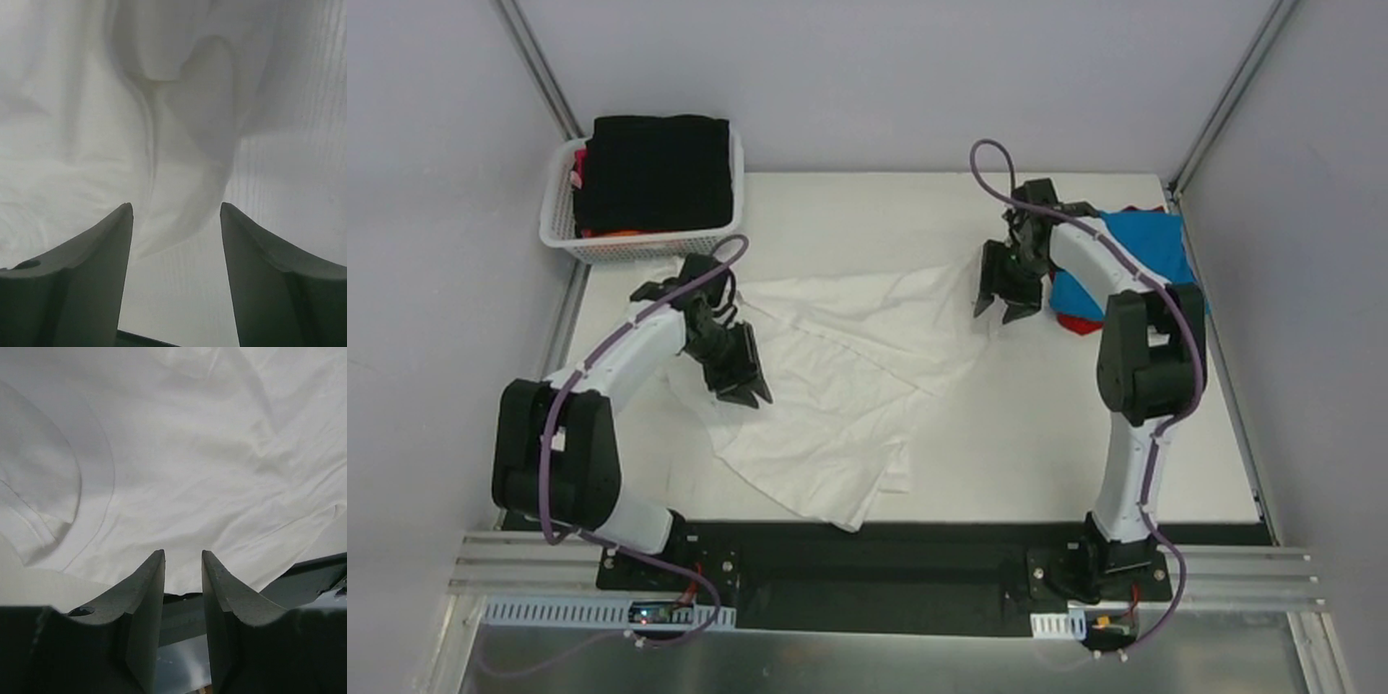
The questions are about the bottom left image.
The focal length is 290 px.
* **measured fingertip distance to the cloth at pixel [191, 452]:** 6.8 centimetres
